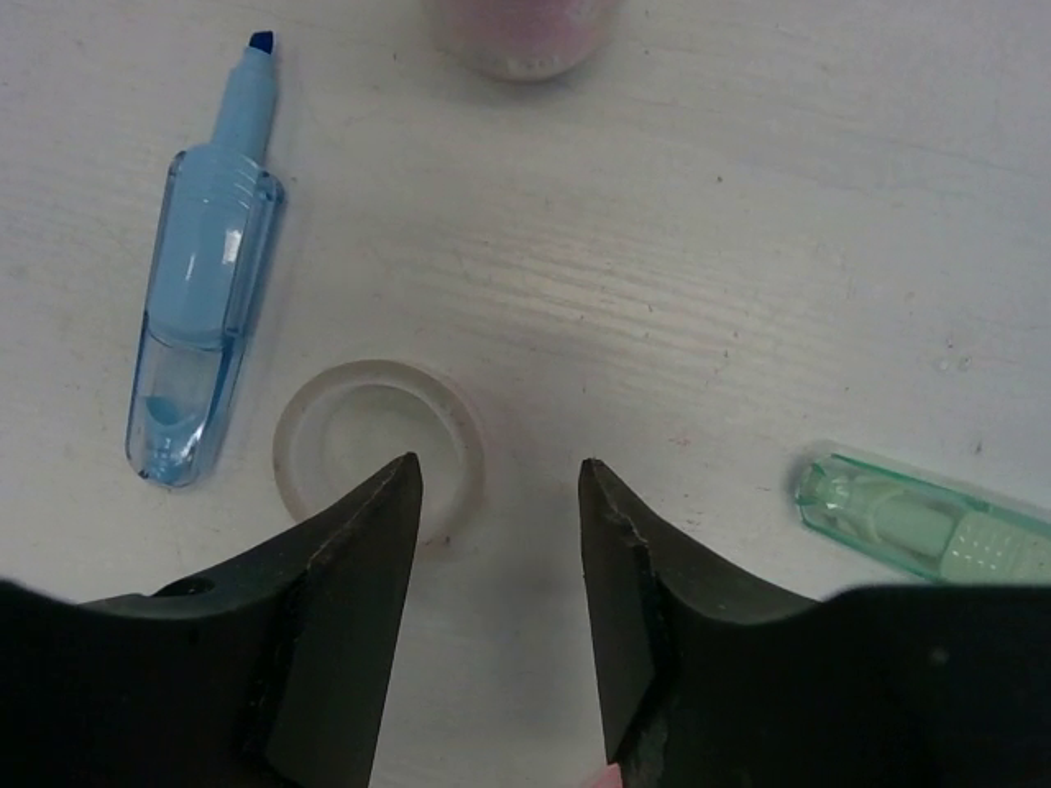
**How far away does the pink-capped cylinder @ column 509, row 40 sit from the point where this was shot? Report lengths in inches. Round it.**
5

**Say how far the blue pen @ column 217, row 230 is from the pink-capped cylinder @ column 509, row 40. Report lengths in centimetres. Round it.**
8

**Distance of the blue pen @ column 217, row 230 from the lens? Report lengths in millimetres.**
154

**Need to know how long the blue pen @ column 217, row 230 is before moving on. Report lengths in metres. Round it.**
0.12

